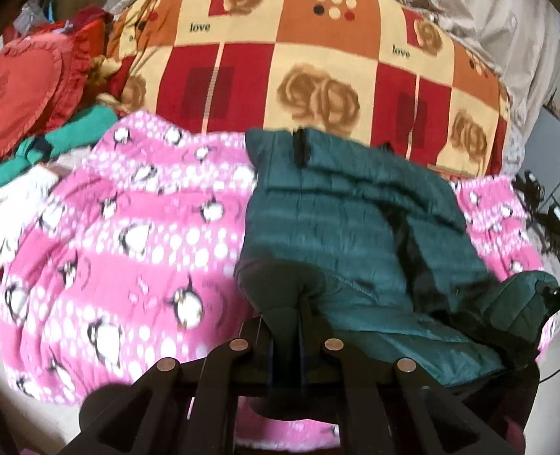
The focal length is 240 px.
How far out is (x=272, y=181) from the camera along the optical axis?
1.082 ft

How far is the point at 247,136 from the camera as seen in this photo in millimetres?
412

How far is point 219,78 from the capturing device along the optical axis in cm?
47.0

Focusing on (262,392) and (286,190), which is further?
(286,190)

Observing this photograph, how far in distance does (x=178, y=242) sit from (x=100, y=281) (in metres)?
0.12

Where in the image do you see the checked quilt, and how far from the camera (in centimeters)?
[318,58], 45.5 centimeters

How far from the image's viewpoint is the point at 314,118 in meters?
0.51

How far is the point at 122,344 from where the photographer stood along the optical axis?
19.0 cm

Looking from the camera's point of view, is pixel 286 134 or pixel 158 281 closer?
pixel 158 281

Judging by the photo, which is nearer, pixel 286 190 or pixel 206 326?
pixel 206 326

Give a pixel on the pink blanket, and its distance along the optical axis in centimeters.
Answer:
[134, 230], 27.5 centimeters

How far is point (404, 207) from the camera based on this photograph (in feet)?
1.20

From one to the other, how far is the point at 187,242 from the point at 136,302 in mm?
98

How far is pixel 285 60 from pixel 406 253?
0.49m

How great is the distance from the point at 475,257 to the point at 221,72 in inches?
27.11

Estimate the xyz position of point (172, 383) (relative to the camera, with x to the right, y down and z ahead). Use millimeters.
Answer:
(-34, 48, 56)

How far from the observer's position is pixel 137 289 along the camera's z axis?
23.1 centimetres

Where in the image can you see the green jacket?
(363, 219)

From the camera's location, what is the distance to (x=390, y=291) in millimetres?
252

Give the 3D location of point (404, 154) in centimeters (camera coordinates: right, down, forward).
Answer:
(33.0, -20.0, 54.3)
